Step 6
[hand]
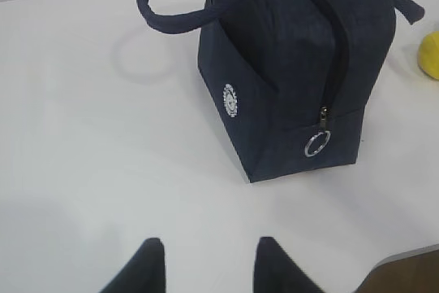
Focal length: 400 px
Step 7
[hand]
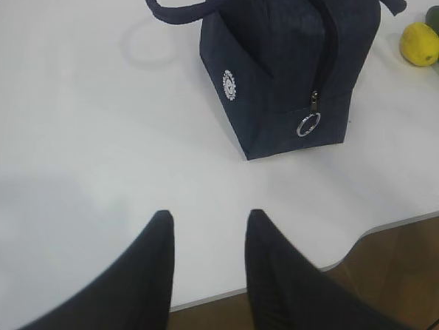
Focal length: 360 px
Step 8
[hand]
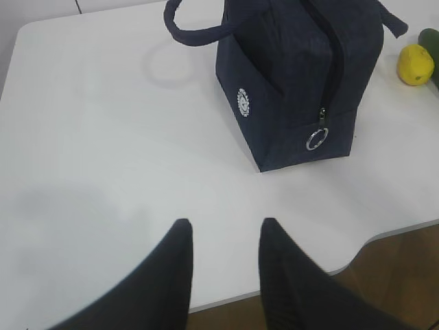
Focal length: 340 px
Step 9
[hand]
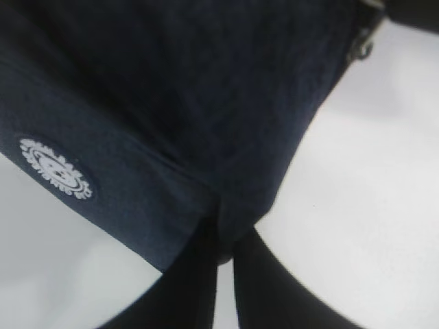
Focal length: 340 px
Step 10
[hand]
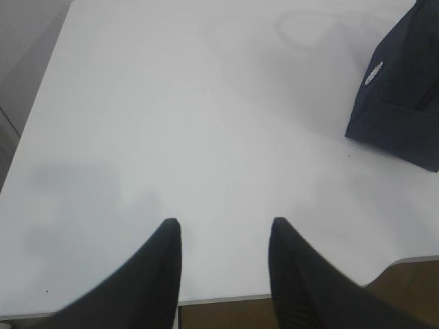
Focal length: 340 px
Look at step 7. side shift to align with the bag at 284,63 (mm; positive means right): 66
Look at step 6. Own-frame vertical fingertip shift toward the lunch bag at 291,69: up
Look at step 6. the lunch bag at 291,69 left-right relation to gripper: right
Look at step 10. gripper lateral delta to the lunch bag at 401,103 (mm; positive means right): 197
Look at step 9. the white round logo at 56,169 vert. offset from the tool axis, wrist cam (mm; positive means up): 19
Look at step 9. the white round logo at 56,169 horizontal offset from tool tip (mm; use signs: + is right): -71
